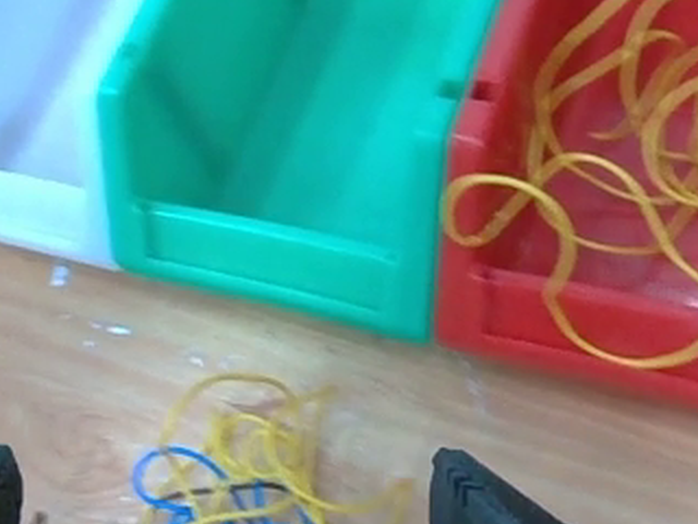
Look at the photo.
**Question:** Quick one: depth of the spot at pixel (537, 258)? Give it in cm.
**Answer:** 32.2 centimeters or so.

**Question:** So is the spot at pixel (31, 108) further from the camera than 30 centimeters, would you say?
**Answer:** yes

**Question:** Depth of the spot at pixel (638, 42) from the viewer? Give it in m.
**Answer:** 0.303 meters or so.

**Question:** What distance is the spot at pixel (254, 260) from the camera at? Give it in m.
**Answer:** It's about 0.312 meters away.

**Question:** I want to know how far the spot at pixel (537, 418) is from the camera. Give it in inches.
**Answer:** Approximately 11.9 inches.

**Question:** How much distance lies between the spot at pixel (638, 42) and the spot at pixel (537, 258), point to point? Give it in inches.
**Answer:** I get 2.9 inches.

